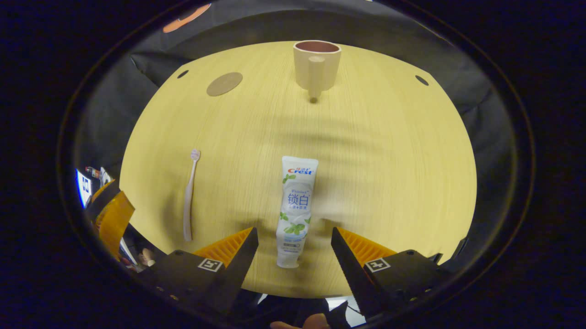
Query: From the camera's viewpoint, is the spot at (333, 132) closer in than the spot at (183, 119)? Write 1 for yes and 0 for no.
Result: 1
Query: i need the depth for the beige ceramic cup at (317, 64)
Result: 137 mm
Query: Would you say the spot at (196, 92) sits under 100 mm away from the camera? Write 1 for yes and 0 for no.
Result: 0
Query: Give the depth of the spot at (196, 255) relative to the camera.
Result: 68 mm
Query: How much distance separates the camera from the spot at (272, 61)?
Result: 241 mm
